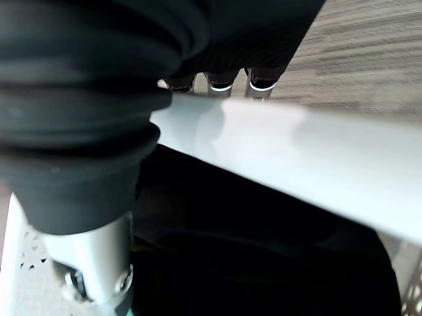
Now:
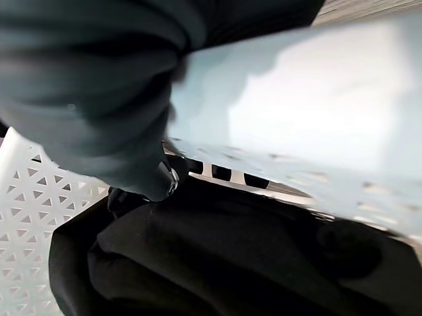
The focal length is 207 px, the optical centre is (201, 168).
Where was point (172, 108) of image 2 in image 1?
moved
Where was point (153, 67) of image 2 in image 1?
moved
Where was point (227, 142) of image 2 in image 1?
moved
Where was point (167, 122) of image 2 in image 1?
moved
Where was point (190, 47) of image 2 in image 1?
moved
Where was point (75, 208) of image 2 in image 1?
out of view
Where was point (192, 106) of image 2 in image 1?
moved
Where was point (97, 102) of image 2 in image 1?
moved
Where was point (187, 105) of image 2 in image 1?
moved
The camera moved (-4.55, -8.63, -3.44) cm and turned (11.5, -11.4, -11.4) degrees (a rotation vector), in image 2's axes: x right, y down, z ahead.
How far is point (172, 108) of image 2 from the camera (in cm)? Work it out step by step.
In image 1: it moved, so can't triangulate
Depth by eye ≈ 6.9 cm
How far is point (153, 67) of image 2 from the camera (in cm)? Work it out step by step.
In image 1: it moved, so can't triangulate
Depth by eye ≈ 5.4 cm
